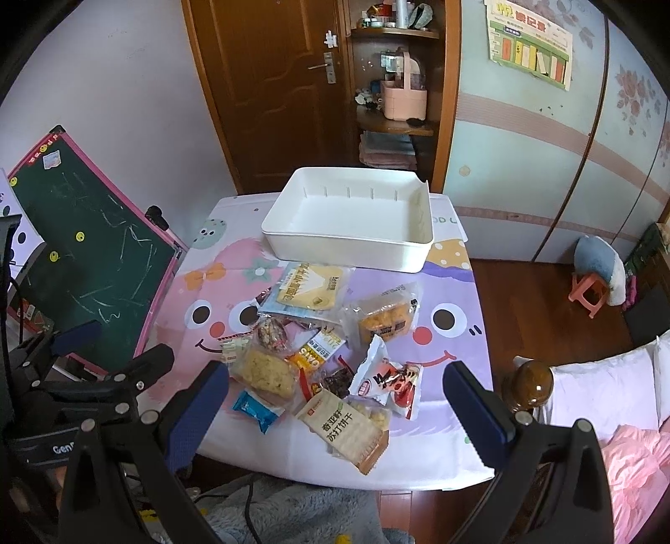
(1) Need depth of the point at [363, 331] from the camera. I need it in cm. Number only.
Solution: 33.8
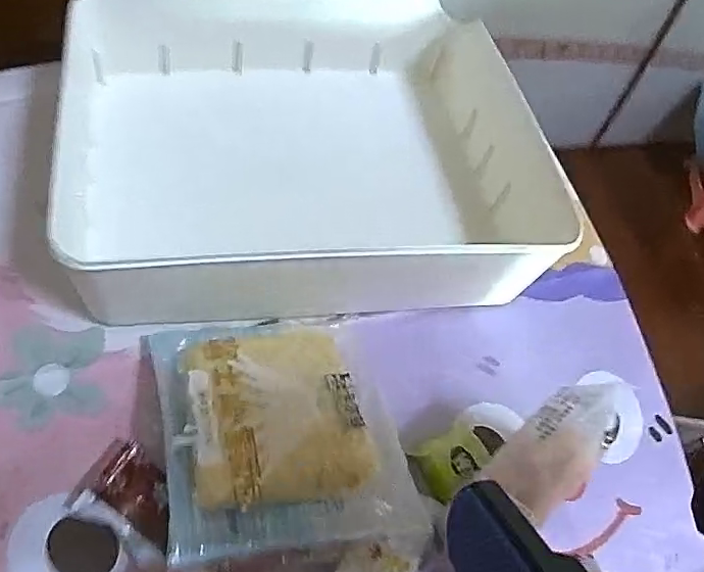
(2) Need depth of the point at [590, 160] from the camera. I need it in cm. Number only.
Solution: 162.1
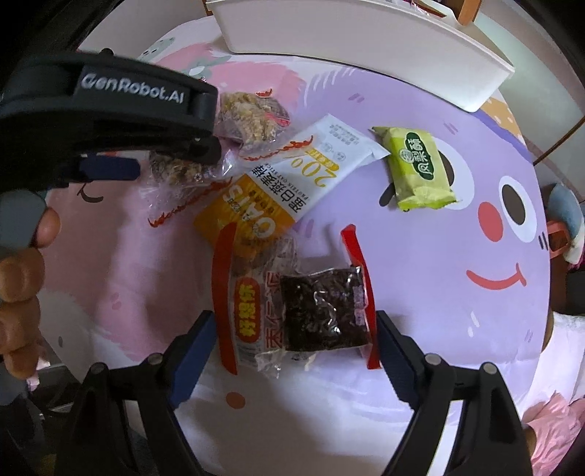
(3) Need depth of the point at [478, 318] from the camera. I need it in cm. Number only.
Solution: 11.2
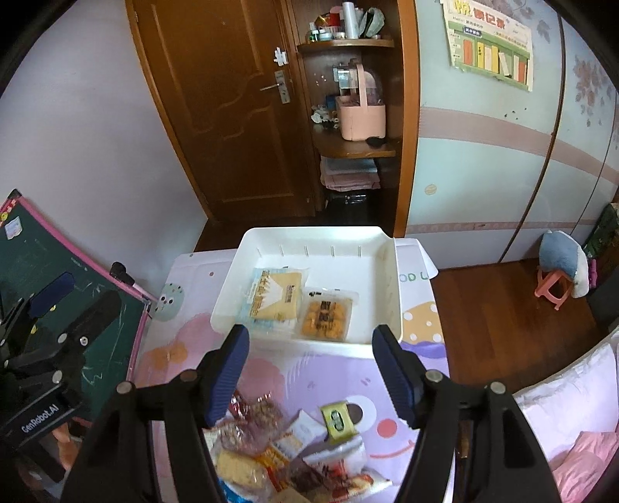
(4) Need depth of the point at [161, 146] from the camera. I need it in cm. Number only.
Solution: 110.7
